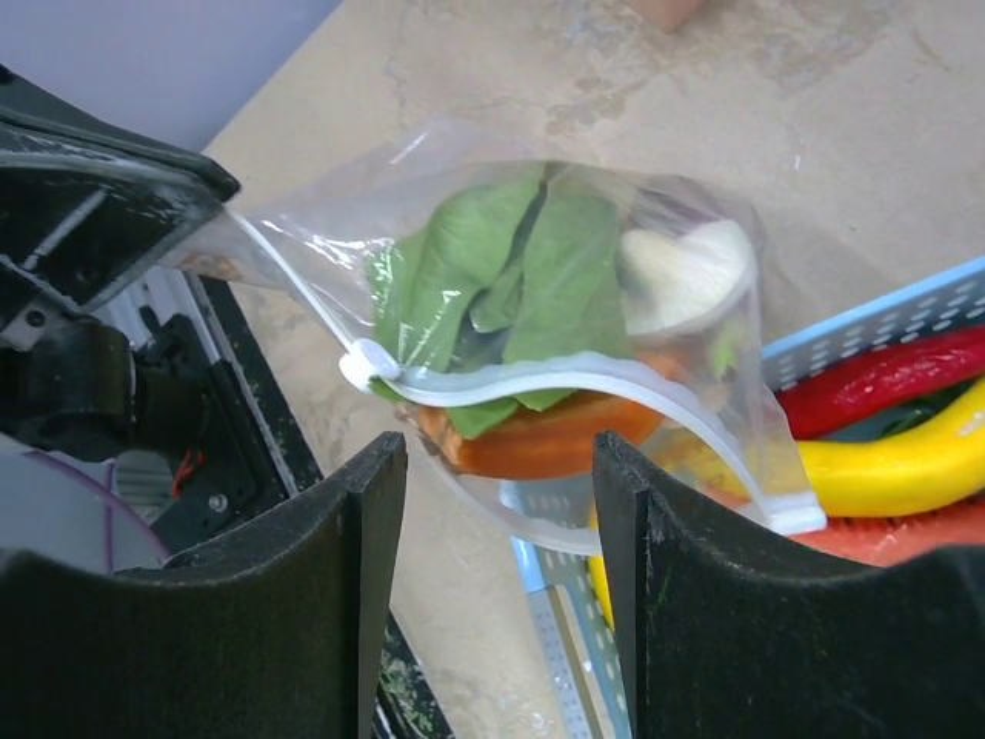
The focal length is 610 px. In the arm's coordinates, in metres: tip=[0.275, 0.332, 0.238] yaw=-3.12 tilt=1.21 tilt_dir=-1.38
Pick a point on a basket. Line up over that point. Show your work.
Basket: pixel (939, 304)
Where the gripper would land: (552, 462)
Offset right in the image ~ 0.139 m
Offset up in the image ~ 0.078 m
Image right, in the arm's axes = (cos(yaw), sin(yaw)) = (cos(-3.12), sin(-3.12)) = (-1.000, -0.022)
Image up, in the arm's axes = (-sin(yaw), cos(yaw)) = (0.022, -1.000)
Move = offset right * image right + offset up * image up = 0.139 * (-1.000, -0.022) + 0.078 * (0.022, -1.000) = (-0.137, -0.081) m
Goal = tip + move = (0.275, 0.332) + (-0.137, -0.081) = (0.138, 0.251) m
Length of the move = sqrt((-0.137)**2 + (-0.081)**2) = 0.159 m
Already lined up (within 0.02 m)? 0.159 >= 0.02, so no
